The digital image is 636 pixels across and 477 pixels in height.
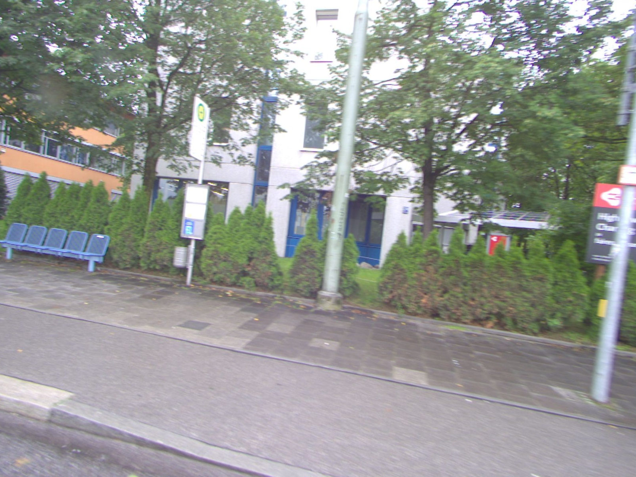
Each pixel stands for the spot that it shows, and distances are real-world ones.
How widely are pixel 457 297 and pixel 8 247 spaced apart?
9404 millimetres

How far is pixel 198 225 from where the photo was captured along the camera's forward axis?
774 cm

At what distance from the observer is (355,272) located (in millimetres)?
7309

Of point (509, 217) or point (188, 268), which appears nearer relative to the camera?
point (188, 268)

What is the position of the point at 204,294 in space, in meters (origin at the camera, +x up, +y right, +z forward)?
(-1.01, -2.13, 7.20)

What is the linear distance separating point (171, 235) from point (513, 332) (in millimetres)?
6558

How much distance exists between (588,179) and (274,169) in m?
10.8

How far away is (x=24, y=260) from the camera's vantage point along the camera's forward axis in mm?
8510

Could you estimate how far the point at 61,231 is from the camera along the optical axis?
8344 mm

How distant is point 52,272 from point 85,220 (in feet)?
4.16

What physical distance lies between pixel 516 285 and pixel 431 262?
139cm

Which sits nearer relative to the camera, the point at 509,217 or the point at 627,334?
the point at 627,334

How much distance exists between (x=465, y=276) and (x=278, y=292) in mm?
3389

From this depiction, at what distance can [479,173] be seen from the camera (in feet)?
25.4

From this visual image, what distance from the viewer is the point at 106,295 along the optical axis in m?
6.40

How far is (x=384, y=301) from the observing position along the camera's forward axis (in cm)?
739

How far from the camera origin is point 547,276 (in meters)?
6.54

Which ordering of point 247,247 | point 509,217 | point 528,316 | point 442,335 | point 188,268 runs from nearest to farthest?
1. point 442,335
2. point 528,316
3. point 247,247
4. point 188,268
5. point 509,217

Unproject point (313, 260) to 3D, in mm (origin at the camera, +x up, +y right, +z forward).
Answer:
(-388, -92, 7304)

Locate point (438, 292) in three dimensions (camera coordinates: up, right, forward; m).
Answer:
(-0.91, 2.07, 6.87)

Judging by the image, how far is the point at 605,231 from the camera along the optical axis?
24.2 feet

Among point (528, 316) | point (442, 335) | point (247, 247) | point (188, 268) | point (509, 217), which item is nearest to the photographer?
point (442, 335)

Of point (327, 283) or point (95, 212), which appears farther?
point (95, 212)
